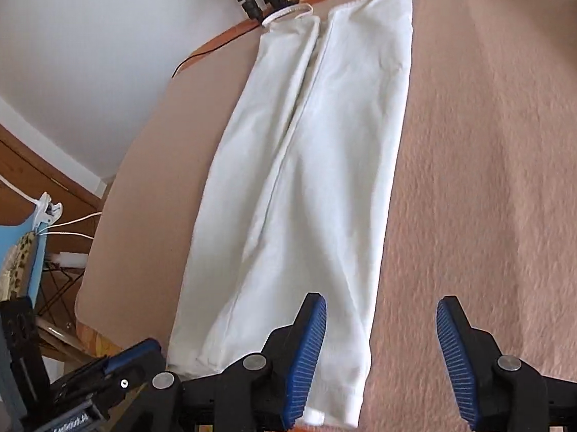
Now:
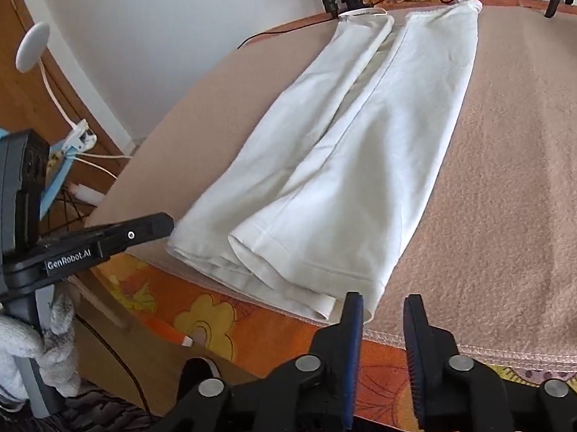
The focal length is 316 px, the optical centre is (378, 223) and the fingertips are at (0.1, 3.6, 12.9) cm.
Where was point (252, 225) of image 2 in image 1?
[213, 339]
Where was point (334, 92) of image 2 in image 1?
[274, 132]
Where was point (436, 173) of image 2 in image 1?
[382, 244]
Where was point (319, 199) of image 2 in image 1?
[263, 291]
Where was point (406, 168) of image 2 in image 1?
[346, 243]
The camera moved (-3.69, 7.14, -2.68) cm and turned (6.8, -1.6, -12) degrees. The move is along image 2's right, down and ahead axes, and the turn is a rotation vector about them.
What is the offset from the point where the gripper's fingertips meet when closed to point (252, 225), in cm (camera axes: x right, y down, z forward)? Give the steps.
Same point in image 1: (213, 339)
Lens distortion: too large to triangulate
Depth ≈ 18.6 cm
Right of the camera ≈ -7.8 cm
Down from the camera ≈ 0.1 cm
Offset = (right, down, depth) − fingertips = (-7.8, 0.1, 18.6) − (0.1, 3.6, 12.9) = (-7.9, -3.5, 5.7) cm
Is that point where the fingertips would close? no
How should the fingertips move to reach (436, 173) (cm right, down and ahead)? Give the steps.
Same point in image 1: (382, 244)
Lens distortion: small
With the camera's turn undone = (382, 244) rotated by (-6.8, 1.6, 12) degrees = (382, 283)
Shift in y = 283 − 173 = 110 px
Pixels from centre = 283 − 223 = 60 px
Depth = (focal length × move down − pixels from centre × move ahead) / shift = (316 × 7.14 − 60 × (-2.68)) / 110 = (2256.24 − (-160.8)) / 110 = 2417.04 / 110 = 22.0 cm
Right of the camera ≈ 4.2 cm
Down from the camera ≈ -3.6 cm
Offset = (right, down, depth) − fingertips = (4.2, -3.6, 22.0) − (0.1, 3.6, 12.9) = (4.1, -7.2, 9.1) cm
Is that point where the fingertips would close? no
